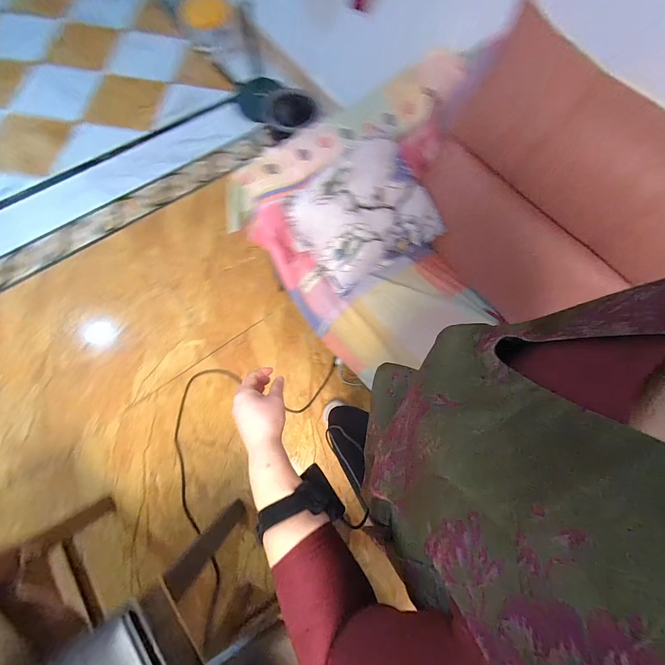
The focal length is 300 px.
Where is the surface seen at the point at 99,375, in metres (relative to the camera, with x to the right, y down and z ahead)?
(-1.064, 0.195, 1.381)

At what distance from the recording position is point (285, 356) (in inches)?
53.70

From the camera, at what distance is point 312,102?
1.639 m

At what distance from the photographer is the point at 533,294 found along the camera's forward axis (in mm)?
980

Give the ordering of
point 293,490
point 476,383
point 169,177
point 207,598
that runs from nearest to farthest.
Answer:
1. point 476,383
2. point 293,490
3. point 207,598
4. point 169,177

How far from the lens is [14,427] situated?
1.278 m

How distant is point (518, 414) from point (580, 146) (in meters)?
0.855

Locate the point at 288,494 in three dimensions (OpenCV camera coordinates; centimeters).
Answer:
(-4.7, 17.5, 32.6)

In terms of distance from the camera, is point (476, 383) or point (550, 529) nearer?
point (550, 529)

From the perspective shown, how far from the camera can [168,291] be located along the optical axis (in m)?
1.497

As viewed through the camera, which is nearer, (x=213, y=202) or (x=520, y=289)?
(x=520, y=289)

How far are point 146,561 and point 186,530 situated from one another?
0.145 metres

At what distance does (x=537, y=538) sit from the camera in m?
0.134

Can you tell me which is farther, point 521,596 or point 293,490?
point 293,490

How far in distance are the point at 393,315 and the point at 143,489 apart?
115.8cm

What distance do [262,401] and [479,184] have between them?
0.955m

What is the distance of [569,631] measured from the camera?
4.25 inches

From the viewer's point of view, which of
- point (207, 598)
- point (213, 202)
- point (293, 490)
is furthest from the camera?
point (213, 202)

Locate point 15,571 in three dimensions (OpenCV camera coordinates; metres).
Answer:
(-0.765, 0.576, 0.728)

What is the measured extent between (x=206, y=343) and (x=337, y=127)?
1013 millimetres

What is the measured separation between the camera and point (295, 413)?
4.294ft

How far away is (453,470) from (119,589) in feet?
4.632

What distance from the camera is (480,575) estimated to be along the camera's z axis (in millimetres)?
138
